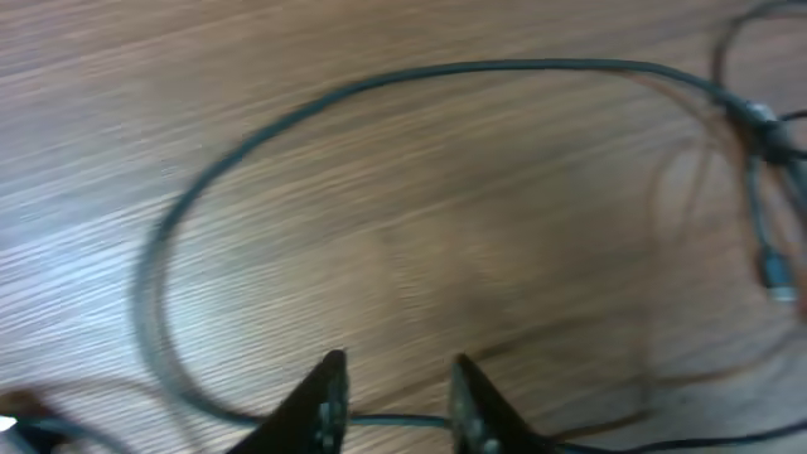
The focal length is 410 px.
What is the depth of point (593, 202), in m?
0.20
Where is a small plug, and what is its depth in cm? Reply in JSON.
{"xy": [774, 265], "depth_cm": 21.2}
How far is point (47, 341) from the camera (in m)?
0.16
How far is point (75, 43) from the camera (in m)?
0.17
